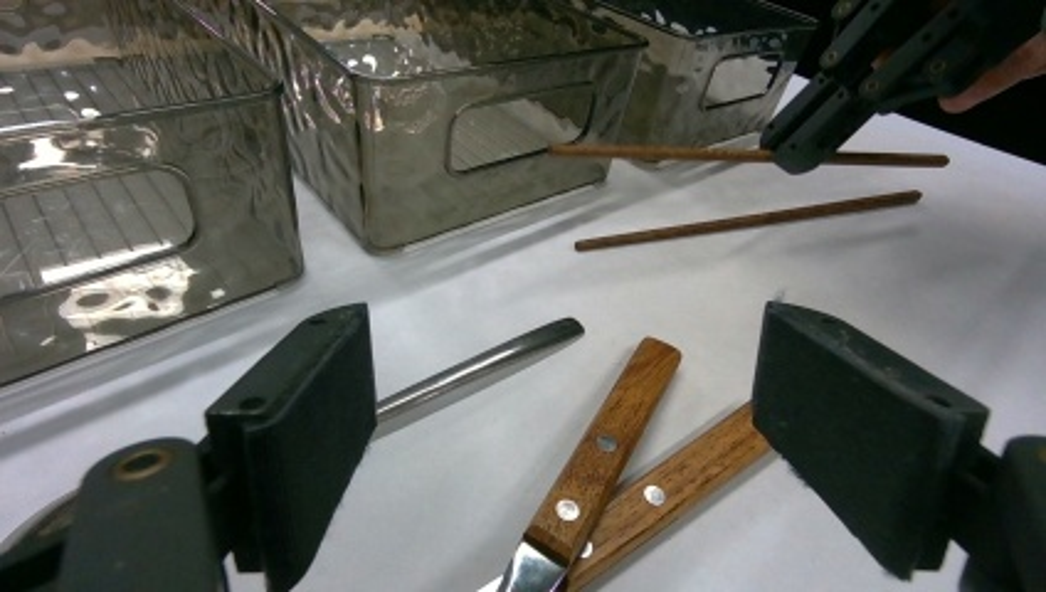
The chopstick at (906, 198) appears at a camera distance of 13.6 in.
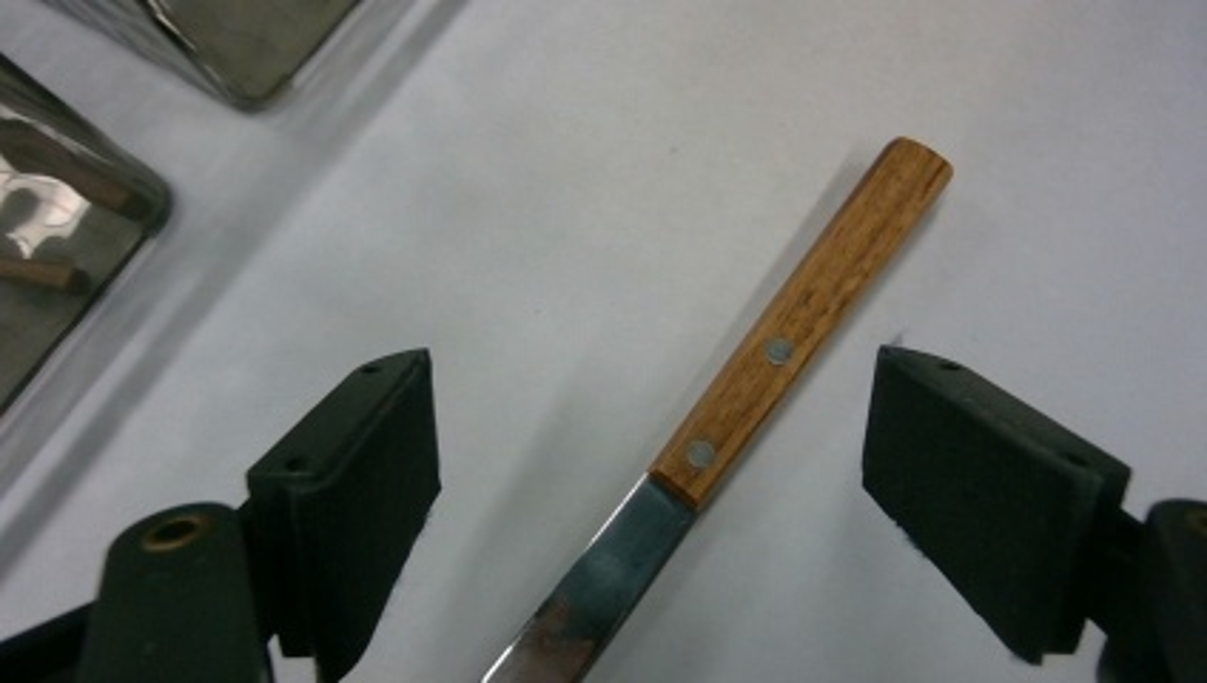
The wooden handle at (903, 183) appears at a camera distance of 5.5 in.
